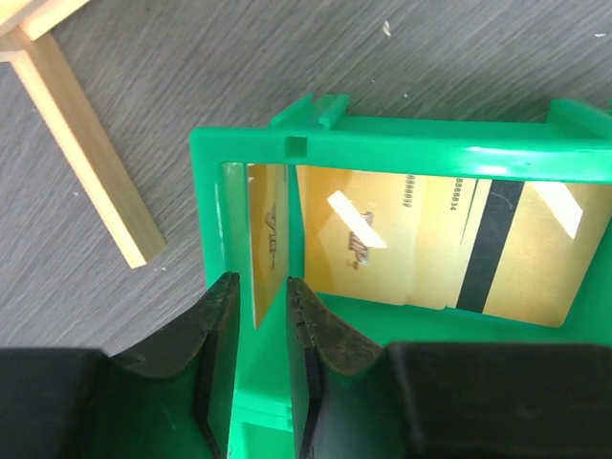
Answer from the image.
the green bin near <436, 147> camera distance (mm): 115
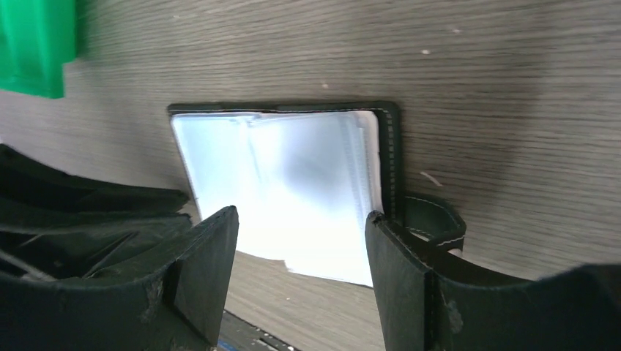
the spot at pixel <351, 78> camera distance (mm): 134
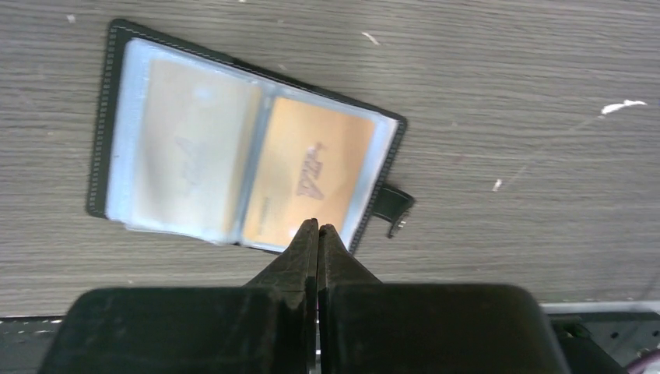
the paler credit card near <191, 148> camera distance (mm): 184
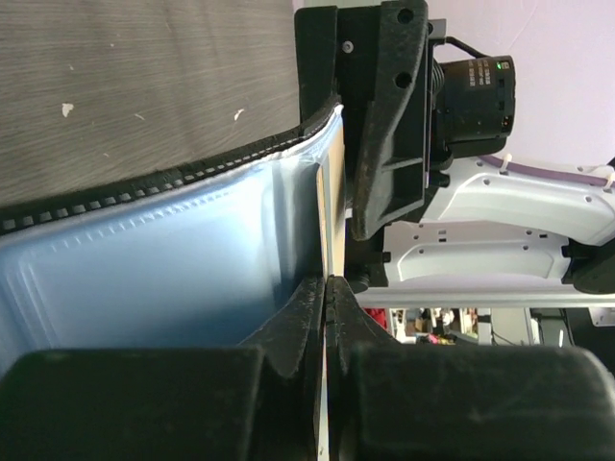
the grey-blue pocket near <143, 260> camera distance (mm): 102
